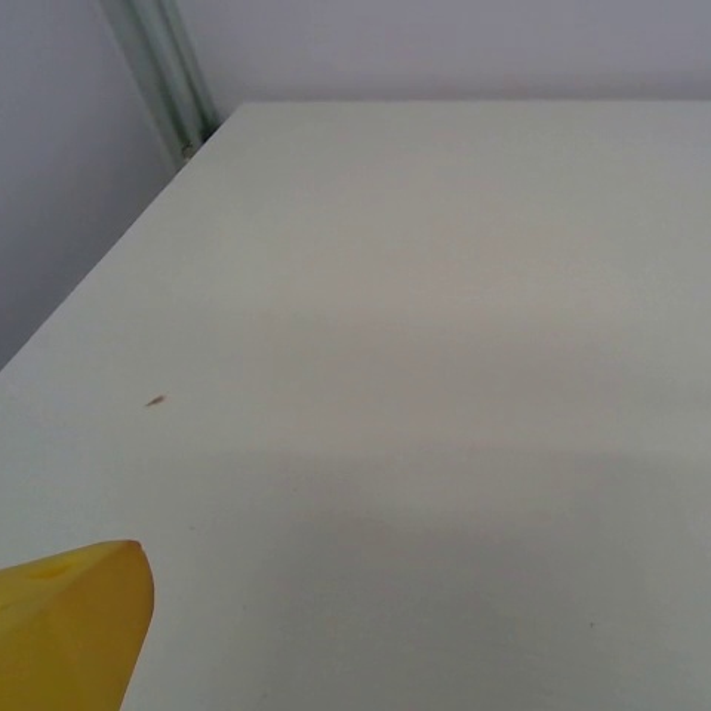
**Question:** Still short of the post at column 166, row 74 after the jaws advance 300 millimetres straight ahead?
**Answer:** yes

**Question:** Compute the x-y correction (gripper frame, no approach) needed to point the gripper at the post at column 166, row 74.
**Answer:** Move the gripper 184 millimetres left and 70 millimetres up.

